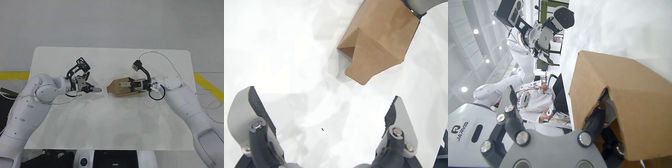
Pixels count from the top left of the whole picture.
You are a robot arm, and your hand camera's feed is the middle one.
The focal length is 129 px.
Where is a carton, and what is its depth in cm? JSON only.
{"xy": [379, 35], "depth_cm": 16.3}
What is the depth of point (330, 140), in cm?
20.4
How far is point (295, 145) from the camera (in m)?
0.184
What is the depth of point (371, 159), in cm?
22.7
